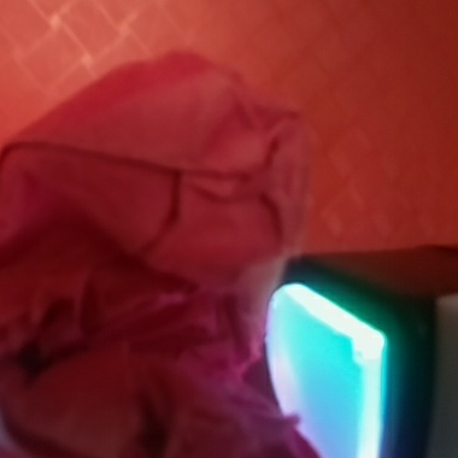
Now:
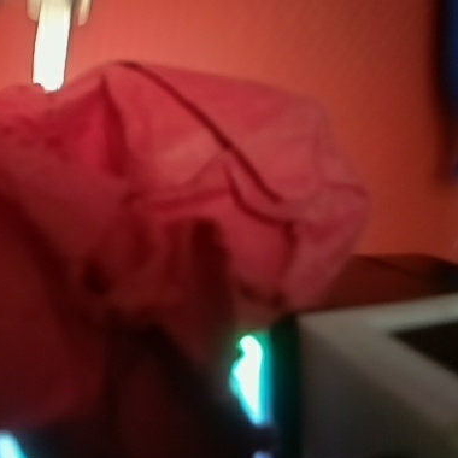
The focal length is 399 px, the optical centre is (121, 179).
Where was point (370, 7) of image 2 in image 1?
out of view
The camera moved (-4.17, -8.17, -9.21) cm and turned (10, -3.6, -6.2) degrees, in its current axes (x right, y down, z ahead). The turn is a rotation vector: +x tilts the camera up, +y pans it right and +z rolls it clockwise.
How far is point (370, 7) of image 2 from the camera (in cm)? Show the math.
Same point in image 1: out of view, so can't triangulate
Estimated depth ~ 17.3 cm
